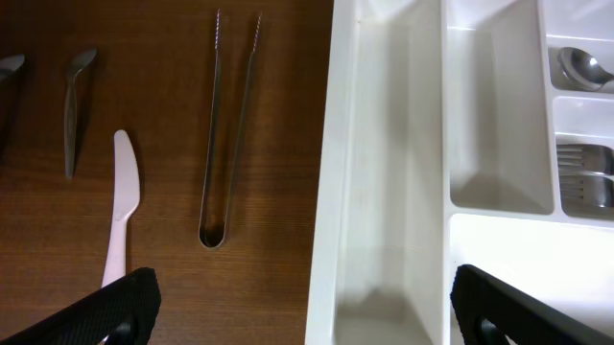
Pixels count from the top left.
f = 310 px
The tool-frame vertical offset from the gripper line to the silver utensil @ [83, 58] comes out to 0.041m up.
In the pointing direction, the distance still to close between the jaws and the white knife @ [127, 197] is 0.160m.
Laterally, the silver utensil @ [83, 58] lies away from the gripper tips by 0.216m left.
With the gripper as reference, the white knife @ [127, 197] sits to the left.
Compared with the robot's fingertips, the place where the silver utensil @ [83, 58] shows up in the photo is higher.
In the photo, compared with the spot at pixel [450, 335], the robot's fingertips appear higher.
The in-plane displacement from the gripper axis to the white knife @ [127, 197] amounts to 0.156m left and 0.065m down.
